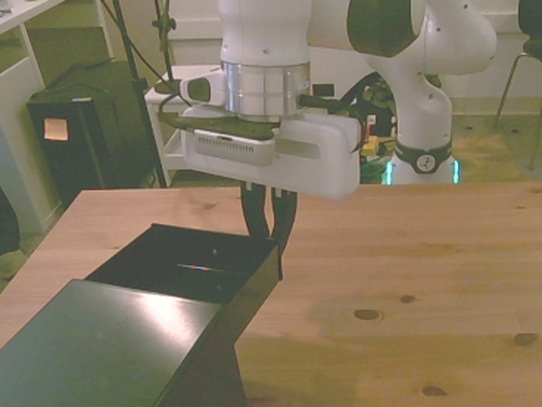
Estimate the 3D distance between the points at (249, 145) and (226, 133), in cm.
3.1
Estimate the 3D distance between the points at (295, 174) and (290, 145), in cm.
2.9
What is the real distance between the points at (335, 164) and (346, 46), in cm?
12.9
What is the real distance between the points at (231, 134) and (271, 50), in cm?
10.9
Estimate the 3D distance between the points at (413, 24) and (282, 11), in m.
0.13
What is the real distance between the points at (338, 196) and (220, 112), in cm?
14.4
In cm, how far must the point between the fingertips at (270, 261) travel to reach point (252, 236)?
3.7
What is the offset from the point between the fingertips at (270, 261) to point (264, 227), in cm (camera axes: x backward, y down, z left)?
0.5, -3.8, 0.6
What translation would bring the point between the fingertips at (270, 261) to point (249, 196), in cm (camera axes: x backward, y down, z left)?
3.4, -7.1, 1.8
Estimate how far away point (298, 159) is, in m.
0.56
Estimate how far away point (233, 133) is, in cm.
58.9
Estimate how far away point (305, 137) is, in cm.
55.0
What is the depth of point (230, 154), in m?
0.60
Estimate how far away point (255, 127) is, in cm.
55.5
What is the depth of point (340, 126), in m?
0.54
